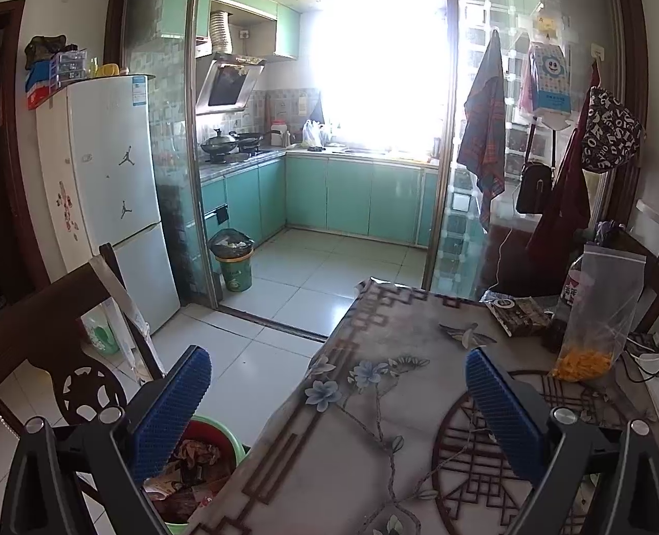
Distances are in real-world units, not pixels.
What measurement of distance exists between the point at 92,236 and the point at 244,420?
3.626ft

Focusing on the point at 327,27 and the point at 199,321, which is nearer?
the point at 199,321

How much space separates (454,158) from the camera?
40.80 inches

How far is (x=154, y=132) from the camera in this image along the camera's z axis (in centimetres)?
152.0

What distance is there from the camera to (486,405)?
0.290 feet

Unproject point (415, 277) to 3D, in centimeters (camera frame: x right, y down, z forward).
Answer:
(64.1, 7.6, 228.6)

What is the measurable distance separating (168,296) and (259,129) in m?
2.17

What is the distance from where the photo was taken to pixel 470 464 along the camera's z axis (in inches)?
14.02

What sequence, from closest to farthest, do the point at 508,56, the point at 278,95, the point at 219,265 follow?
1. the point at 508,56
2. the point at 219,265
3. the point at 278,95

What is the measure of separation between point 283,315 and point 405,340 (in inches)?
53.21

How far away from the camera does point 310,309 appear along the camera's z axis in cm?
193.8

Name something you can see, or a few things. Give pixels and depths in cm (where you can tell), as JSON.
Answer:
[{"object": "green bin", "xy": [226, 445], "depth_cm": 49.1}, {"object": "clear zip bag", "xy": [595, 317]}, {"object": "dark snack packet", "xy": [518, 317], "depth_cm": 60.4}, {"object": "wooden chair", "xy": [47, 353]}]

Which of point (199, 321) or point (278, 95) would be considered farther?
point (278, 95)

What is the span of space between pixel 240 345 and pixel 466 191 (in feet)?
4.43

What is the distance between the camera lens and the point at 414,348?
1.919 feet

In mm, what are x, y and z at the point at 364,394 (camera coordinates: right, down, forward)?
(56, 210, 491)

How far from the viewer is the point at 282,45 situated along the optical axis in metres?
2.46

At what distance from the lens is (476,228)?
112.5 cm
